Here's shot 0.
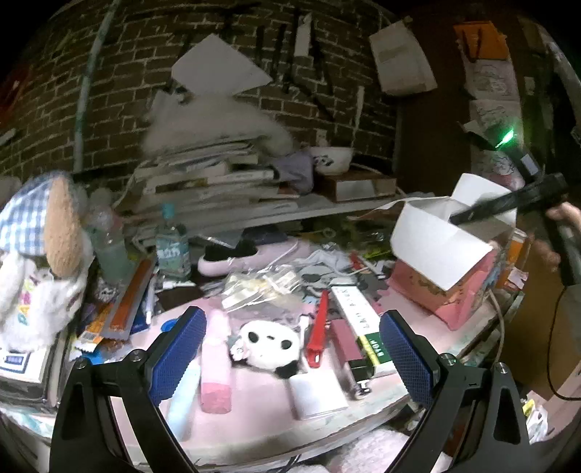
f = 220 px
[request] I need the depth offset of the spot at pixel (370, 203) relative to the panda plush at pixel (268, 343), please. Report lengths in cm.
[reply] 26.6
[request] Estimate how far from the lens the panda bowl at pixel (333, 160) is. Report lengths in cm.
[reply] 43.7
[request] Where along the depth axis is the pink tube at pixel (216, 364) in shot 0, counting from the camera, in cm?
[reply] 17.6
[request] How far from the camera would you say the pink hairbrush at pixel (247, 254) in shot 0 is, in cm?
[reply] 33.6
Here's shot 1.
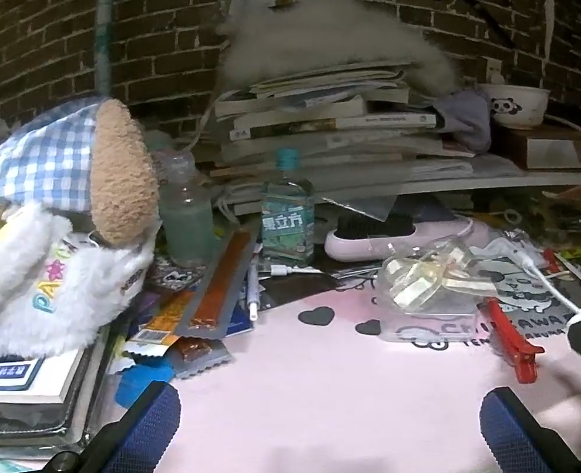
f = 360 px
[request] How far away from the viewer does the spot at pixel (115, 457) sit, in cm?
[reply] 6.8
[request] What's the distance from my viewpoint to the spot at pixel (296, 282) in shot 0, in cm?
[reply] 26.0
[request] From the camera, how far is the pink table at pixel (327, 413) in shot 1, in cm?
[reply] 18.9
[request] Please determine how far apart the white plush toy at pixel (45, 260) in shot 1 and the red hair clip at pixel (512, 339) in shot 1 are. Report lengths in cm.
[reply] 31.3
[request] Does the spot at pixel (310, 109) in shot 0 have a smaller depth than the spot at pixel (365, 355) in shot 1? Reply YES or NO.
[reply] NO
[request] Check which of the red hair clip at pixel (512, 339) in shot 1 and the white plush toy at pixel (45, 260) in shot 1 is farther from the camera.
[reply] red hair clip
